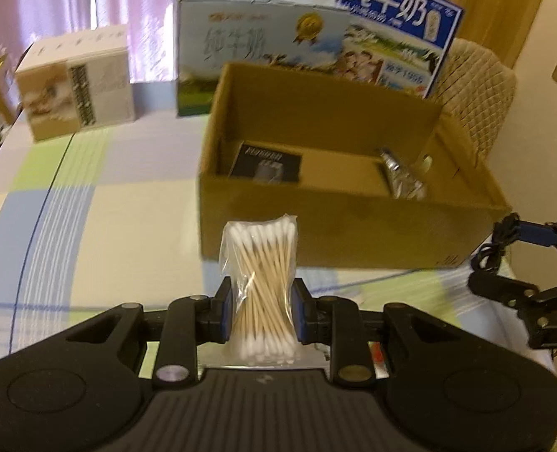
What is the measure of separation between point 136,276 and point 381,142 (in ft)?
1.315

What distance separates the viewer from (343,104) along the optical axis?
16.10 inches

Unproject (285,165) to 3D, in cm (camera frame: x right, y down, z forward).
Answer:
(0.9, -7.4, 37.5)

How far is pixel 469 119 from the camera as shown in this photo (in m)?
0.728

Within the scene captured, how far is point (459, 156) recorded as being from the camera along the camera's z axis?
0.375m

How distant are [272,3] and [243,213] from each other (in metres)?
0.323

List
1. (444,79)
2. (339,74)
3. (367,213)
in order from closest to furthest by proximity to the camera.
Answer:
(367,213) < (339,74) < (444,79)

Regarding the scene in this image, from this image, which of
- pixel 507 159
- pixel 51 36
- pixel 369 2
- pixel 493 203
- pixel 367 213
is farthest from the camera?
pixel 51 36

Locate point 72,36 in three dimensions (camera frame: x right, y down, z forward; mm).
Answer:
(-336, -309, 356)

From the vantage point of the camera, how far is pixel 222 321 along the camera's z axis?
0.330 ft

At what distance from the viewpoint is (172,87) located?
20.74 inches

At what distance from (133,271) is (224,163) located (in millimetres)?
190

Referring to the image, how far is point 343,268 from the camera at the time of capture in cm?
35.4

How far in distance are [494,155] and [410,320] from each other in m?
1.048

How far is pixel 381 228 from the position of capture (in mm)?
287

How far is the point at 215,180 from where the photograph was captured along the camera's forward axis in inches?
9.04

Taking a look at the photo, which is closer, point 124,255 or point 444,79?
point 124,255

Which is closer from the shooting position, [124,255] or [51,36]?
[124,255]

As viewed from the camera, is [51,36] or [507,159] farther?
[51,36]

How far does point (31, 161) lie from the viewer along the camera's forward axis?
0.356 m

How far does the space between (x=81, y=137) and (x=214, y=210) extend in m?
0.318

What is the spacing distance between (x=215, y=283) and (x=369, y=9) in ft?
1.670

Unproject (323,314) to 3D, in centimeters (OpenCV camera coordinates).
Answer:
(1.5, 3.0, 10.4)
